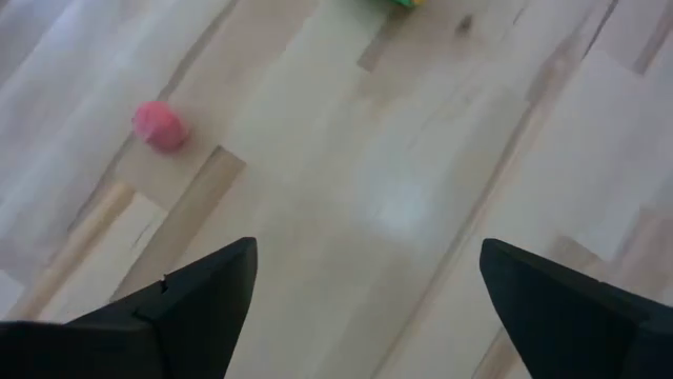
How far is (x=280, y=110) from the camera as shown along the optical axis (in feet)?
0.754

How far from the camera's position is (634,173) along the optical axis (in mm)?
245

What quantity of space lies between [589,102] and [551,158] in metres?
0.053

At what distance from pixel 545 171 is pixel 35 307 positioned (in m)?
0.345

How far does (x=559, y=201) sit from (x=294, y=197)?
0.609ft

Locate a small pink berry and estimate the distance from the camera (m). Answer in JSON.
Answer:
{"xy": [159, 125], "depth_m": 0.208}

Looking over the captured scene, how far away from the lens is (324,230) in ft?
0.735

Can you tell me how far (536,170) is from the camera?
24.0cm

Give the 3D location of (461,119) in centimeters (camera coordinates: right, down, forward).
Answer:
(8.6, -5.2, 23.9)

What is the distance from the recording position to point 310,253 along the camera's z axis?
8.74 inches

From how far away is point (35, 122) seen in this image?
0.216 m

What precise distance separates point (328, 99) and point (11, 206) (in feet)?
0.695

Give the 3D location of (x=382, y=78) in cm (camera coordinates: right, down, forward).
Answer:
(3.0, -8.0, 23.8)

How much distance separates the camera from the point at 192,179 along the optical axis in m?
0.221

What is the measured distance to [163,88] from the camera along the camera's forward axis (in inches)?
8.86
